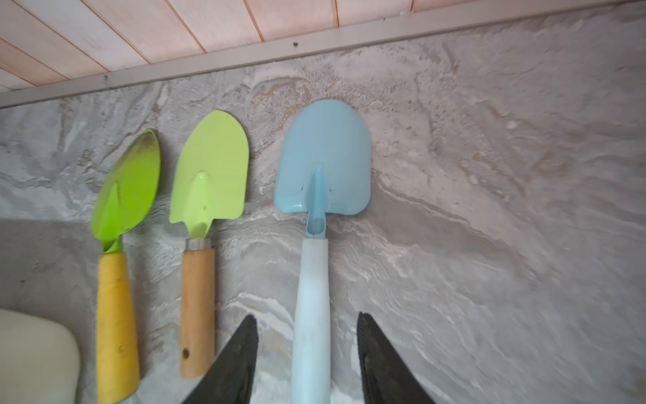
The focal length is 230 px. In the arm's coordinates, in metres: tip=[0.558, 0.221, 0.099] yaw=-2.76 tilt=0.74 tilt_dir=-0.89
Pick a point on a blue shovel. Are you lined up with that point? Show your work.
Blue shovel: at (324, 171)
Going straight down, the gripper lands at: (329, 308)
Error right in the picture ≈ -0.002 m
Error up in the picture ≈ 0.078 m
Picture right, in the arm's axes = (cos(yaw), sin(yaw)) = (cos(-2.76), sin(-2.76)) = (-0.928, -0.372)
Picture up, in the arm's axes = (-sin(yaw), cos(yaw)) = (0.372, -0.928)
Move = error right × picture right + error up × picture up = -0.002 × (-0.928, -0.372) + 0.078 × (0.372, -0.928) = (0.031, -0.072) m
New position = tip + move = (0.558, 0.221) + (0.031, -0.072) = (0.589, 0.149) m
Distance to move = √(0.031² + (-0.072)²) = 0.078 m
Lined up (within 0.02 m)? 0.078 ≥ 0.02, so no
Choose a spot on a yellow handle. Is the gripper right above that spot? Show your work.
Yellow handle: at (117, 357)
Going straight down, the gripper lands at: (329, 308)
Error right in the picture ≈ -0.156 m
Error up in the picture ≈ -0.040 m
Picture right, in the arm's axes = (cos(yaw), sin(yaw)) = (cos(-2.76), sin(-2.76)) = (-0.928, -0.372)
Picture up, in the arm's axes = (-sin(yaw), cos(yaw)) = (0.372, -0.928)
Move = error right × picture right + error up × picture up = -0.156 × (-0.928, -0.372) + (-0.040) × (0.372, -0.928) = (0.130, 0.095) m
New position = tip + move = (0.558, 0.221) + (0.130, 0.095) = (0.688, 0.316) m
Distance to move = √(0.130² + 0.095²) = 0.161 m
Lined up (within 0.02 m)? 0.161 ≥ 0.02, so no
